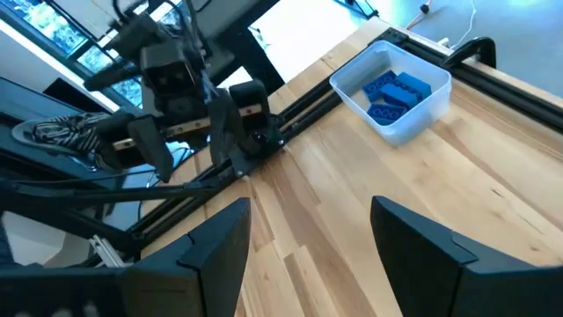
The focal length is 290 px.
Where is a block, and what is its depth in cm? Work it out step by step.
Pixel: (372, 88)
Endpoints: (366, 95), (396, 77)
Apparent size = √((396 − 366)² + (95 − 77)²) = 35 px
Real size ≈ 6.3 cm
Depth = focal length × real size / apparent size = 290 × 6.3 / 35 = 52.2 cm
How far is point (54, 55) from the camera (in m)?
2.919
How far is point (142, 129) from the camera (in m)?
0.294
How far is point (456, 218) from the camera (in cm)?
36.9
